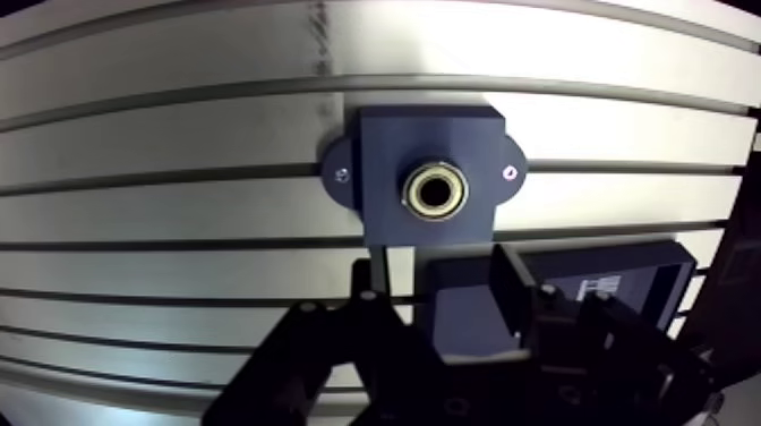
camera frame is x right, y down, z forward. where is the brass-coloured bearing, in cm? (3.6, -1.4, 22.4)
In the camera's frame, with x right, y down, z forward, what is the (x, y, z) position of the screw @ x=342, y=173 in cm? (-1.2, -2.4, 23.9)
